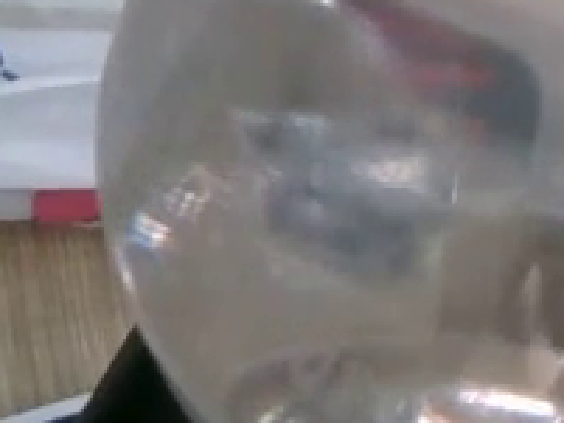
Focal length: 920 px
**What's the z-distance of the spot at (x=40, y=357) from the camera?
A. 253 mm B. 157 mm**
A. 253 mm

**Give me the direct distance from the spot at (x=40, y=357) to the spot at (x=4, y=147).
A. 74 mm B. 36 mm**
A. 74 mm

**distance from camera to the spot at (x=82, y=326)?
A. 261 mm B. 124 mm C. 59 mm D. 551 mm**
A. 261 mm

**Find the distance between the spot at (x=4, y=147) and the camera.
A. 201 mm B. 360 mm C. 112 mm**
A. 201 mm

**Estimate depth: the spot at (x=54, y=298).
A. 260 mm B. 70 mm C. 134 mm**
A. 260 mm

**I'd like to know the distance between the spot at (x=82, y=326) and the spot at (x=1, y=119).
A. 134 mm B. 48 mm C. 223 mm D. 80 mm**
D. 80 mm

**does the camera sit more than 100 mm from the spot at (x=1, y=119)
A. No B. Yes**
B. Yes

